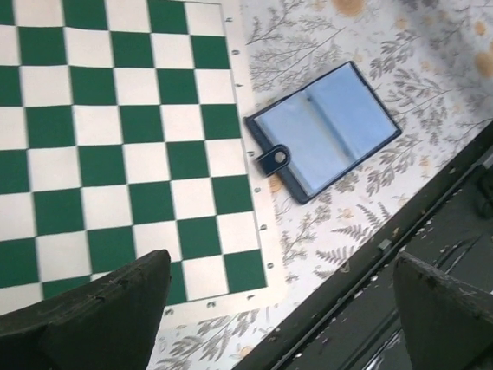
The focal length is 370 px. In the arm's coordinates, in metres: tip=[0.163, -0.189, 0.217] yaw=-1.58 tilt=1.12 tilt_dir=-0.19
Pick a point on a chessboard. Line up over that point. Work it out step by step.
Chessboard: pixel (87, 149)
Going straight down, the gripper lands at: (203, 276)
Gap right in the image ≈ -0.106 m
Gap up in the image ≈ 0.107 m
Image right, in the arm's axes = (cos(yaw), sin(yaw)) = (cos(-1.58), sin(-1.58)) = (-0.009, -1.000)
Image up, in the arm's axes = (-sin(yaw), cos(yaw)) = (1.000, -0.009)
Move = gap right × image right + gap up × image up = -0.106 × (-0.009, -1.000) + 0.107 × (1.000, -0.009) = (0.108, 0.105) m
Target = tip + move = (0.163, -0.189) + (0.108, 0.105) = (0.271, -0.084) m
Length of the move = √(0.108² + 0.105²) = 0.151 m
Lined up to begin with (within 0.02 m)? 0.151 ≥ 0.02, so no
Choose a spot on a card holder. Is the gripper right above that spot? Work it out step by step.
Card holder: pixel (327, 126)
Going straight down, the gripper lands at: (203, 276)
Gap right in the image ≈ 0.120 m
Gap up in the image ≈ 0.159 m
Image right, in the arm's axes = (cos(yaw), sin(yaw)) = (cos(-1.58), sin(-1.58)) = (-0.009, -1.000)
Image up, in the arm's axes = (-sin(yaw), cos(yaw)) = (1.000, -0.009)
Move = gap right × image right + gap up × image up = 0.120 × (-0.009, -1.000) + 0.159 × (1.000, -0.009) = (0.158, -0.121) m
Target = tip + move = (0.163, -0.189) + (0.158, -0.121) = (0.321, -0.310) m
Length of the move = √(0.158² + (-0.121)²) = 0.199 m
Lined up (within 0.02 m)? 0.199 ≥ 0.02, so no
